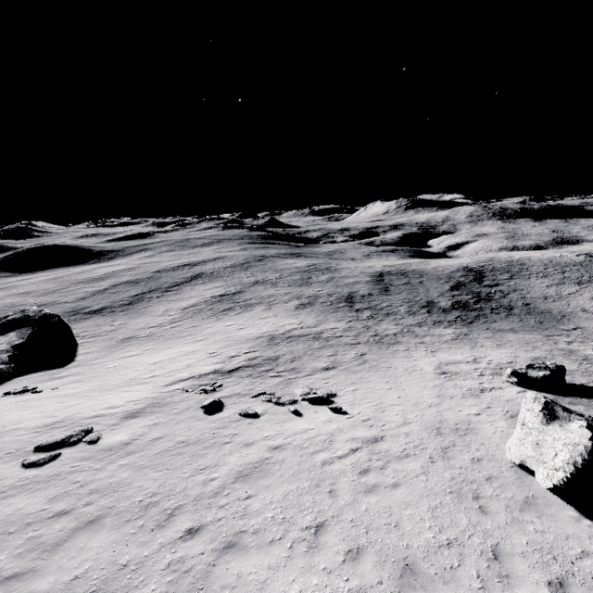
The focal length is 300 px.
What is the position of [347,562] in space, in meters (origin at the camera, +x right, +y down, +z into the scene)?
(1.17, 6.04, 6.72)

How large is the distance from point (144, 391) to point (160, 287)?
2054 inches

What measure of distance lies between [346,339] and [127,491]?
73.9ft

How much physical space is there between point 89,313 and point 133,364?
117 ft

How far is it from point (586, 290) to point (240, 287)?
191 feet

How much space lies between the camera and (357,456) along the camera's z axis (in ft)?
35.0

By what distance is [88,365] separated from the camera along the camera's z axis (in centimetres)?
2867

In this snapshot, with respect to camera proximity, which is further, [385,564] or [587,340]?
[587,340]

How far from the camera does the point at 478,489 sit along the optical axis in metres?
8.84

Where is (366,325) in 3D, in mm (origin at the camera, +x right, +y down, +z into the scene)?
(8236, 3436, 34906)

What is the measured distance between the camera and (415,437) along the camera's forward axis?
11.9 meters

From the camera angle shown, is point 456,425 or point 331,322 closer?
point 456,425

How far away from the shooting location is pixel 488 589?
609 centimetres

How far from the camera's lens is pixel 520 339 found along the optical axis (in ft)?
104

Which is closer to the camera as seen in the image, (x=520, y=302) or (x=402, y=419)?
(x=402, y=419)

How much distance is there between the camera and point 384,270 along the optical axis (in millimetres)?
65188

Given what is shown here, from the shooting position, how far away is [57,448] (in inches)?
479

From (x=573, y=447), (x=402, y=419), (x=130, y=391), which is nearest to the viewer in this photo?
(x=573, y=447)

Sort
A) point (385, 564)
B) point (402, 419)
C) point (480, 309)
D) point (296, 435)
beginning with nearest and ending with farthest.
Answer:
point (385, 564), point (296, 435), point (402, 419), point (480, 309)

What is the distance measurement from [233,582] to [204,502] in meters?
2.71

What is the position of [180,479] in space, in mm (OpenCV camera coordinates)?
(-3864, 6080, 9852)

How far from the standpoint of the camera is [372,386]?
18.3m

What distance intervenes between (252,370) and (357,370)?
779cm
